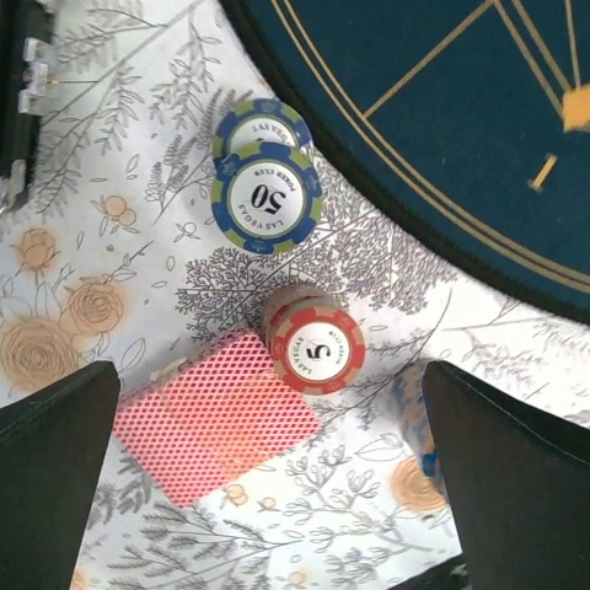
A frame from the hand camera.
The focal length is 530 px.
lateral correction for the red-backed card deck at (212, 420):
Left
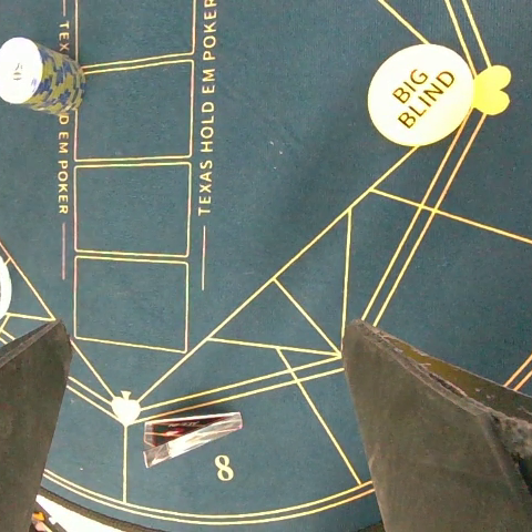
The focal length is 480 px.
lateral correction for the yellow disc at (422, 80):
Right
